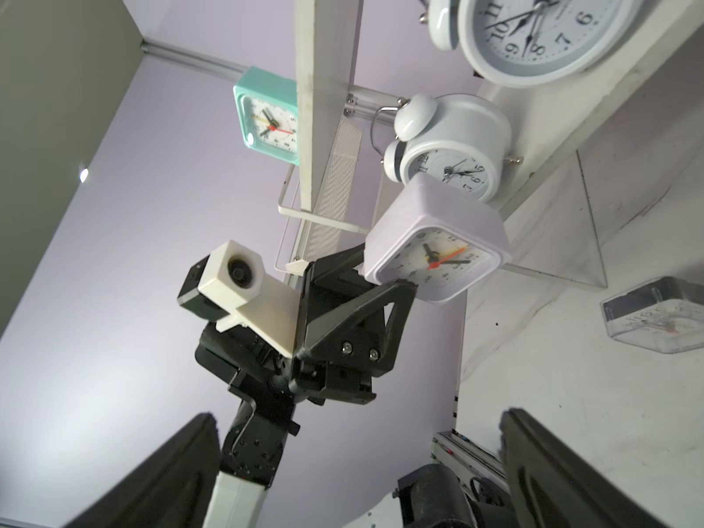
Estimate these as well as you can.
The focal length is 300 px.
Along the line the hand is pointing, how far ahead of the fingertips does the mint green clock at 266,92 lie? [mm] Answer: Around 202 mm forward.
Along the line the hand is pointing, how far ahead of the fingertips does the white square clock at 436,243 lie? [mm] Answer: Around 78 mm forward.
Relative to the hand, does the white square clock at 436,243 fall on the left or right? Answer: Right, as far as I can tell.
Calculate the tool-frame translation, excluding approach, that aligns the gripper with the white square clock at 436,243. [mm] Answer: Move 40 mm right and 26 mm up.
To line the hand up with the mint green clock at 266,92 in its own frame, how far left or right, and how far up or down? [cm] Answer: Shift 7.4 cm left and 9.2 cm up.
